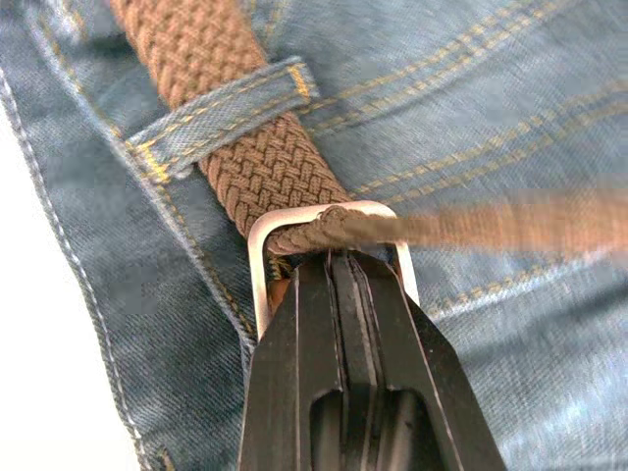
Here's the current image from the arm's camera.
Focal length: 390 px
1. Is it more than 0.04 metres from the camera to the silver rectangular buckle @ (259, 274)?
yes
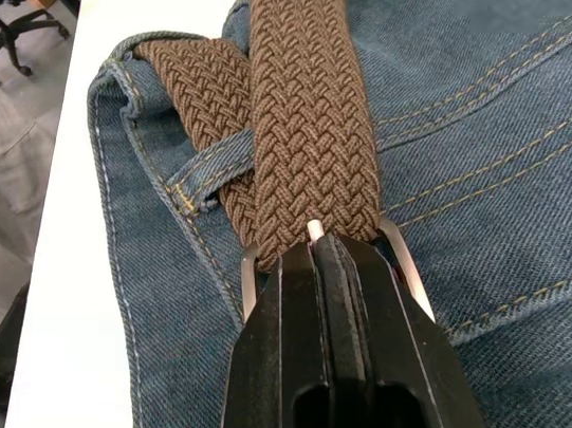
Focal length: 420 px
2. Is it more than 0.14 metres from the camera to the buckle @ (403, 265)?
no
